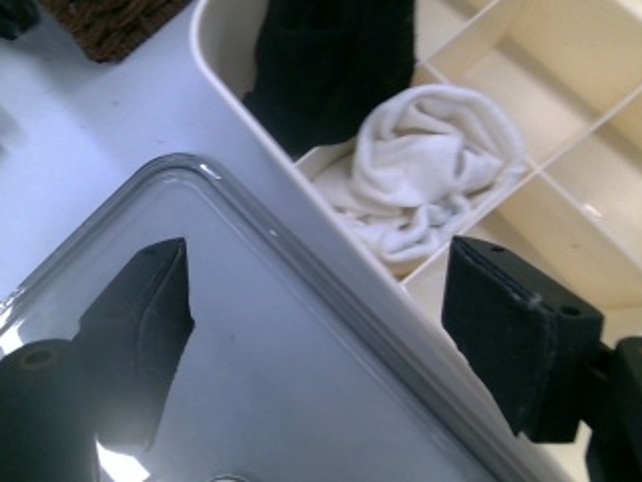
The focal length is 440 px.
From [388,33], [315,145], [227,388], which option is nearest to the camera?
[388,33]

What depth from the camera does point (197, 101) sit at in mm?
222

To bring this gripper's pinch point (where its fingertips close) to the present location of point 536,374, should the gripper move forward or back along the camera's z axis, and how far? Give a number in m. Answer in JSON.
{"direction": "back", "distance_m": 0.038}

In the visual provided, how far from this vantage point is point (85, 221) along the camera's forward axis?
213 mm

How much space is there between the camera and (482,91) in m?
0.211

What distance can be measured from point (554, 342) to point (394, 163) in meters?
0.102

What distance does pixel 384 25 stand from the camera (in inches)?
5.43

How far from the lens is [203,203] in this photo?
21.1 cm

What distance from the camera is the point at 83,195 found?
0.713 ft

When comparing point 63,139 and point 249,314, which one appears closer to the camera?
point 249,314

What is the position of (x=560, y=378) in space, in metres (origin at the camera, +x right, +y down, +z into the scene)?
(0.038, 0.022, 0.073)

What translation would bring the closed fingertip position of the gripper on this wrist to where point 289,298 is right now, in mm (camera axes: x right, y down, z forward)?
(-12, 20, 88)

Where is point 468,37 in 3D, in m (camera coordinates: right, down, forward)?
(0.058, -0.081, 0.178)

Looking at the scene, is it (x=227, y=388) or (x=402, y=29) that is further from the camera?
(x=227, y=388)

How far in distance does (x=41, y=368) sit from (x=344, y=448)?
0.155 meters

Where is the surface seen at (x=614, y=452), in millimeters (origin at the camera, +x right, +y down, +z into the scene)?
(42, 30, 66)

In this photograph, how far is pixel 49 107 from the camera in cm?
22.8

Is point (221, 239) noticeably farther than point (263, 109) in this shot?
Yes

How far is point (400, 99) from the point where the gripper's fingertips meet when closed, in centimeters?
7.1

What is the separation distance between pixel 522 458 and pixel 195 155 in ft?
0.640

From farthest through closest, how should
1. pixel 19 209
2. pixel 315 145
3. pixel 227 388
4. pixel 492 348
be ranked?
1. pixel 19 209
2. pixel 227 388
3. pixel 315 145
4. pixel 492 348

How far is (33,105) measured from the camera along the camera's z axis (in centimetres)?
22.9

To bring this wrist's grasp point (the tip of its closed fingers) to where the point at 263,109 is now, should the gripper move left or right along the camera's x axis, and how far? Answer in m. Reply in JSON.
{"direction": "left", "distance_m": 0.019}

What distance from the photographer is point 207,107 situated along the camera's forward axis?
0.221m

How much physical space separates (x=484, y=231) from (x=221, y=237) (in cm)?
12.0

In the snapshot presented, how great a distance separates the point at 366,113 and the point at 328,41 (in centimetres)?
2.7

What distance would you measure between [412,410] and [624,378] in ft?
0.440
